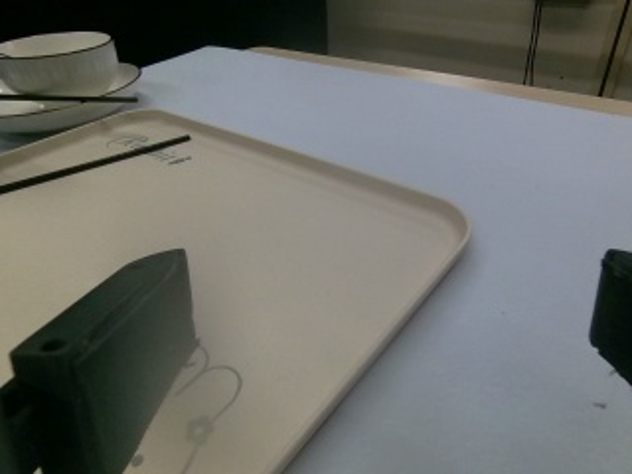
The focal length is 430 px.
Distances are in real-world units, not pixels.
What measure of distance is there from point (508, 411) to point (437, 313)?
0.190 feet

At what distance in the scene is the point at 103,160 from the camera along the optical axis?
377 millimetres

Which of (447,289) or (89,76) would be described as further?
(89,76)

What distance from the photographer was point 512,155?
12.87 inches

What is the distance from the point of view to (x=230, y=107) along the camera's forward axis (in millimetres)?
460

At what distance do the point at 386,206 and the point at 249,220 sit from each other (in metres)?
0.089

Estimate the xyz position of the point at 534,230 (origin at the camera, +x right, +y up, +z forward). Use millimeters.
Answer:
(133, 4, 250)

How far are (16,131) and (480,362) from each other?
454mm

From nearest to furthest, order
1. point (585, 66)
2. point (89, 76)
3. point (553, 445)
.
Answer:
1. point (553, 445)
2. point (89, 76)
3. point (585, 66)

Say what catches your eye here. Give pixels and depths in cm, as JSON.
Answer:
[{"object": "tray", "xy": [261, 237], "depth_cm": 26.7}, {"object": "bare light-blue table", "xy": [548, 198], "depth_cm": 27.5}, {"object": "bowl", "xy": [52, 60], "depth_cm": 41.9}]

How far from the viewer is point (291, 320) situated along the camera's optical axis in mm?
211

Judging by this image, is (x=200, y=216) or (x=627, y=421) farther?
(x=200, y=216)

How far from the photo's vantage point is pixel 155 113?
0.442 meters

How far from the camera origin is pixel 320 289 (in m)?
0.226

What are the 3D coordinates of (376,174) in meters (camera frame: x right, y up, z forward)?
(0.042, 0.043, 0.297)

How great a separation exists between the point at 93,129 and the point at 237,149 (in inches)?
6.19

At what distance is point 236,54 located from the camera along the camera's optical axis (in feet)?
2.096

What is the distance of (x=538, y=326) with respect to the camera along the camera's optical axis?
192 mm
